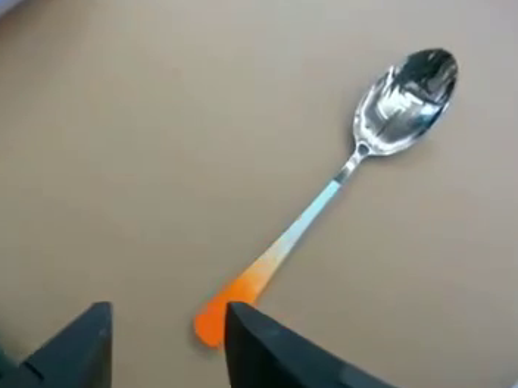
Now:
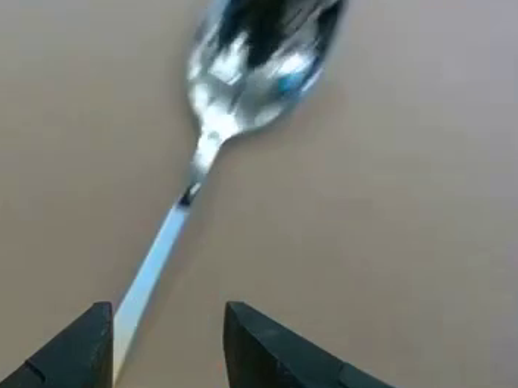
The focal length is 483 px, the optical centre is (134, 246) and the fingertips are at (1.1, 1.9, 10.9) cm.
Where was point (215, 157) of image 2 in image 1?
[359, 164]
